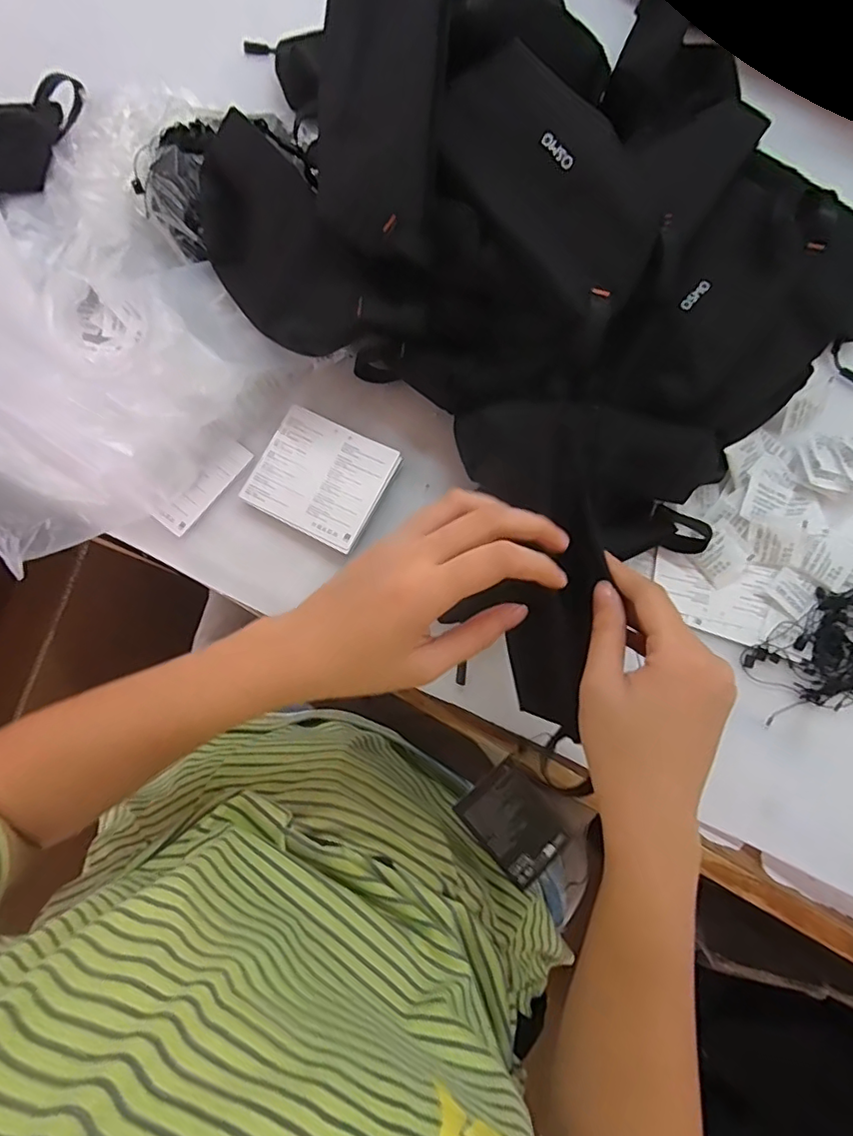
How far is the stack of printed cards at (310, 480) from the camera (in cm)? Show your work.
Edge pixels: (265, 447), (376, 507)
Real size ≈ 10.0 cm
Size in pixels = sqrt((376 - 265)^2 + (507 - 447)^2) = 126 px
Focal length ≈ 560 px
Depth = focal length * real size / size in pixels = 560 * 10.0 / 126 = 44.4 cm
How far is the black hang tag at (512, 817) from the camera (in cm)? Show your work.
Edge pixels: (478, 783), (552, 862)
Real size ≈ 7.2 cm
Size in pixels = sqrt((552 - 478)^2 + (862 - 783)^2) = 108 px
Depth = focal length * real size / size in pixels = 560 * 7.2 / 108 = 37.3 cm
